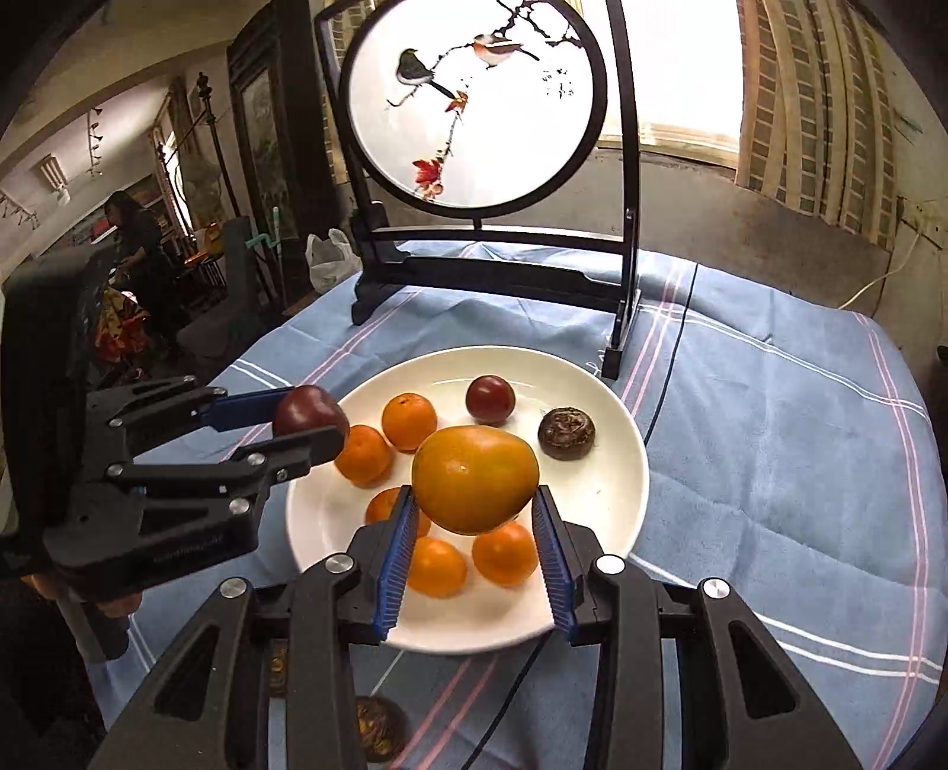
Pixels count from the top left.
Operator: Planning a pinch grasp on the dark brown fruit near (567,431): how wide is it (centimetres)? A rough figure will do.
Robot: About 4 cm, judging by the image.
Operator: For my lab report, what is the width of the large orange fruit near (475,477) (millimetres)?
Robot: It measures about 39 mm.
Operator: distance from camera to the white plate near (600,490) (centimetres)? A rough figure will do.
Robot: It's about 23 cm away.
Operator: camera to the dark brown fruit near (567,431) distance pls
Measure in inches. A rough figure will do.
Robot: Estimated at 10 in.
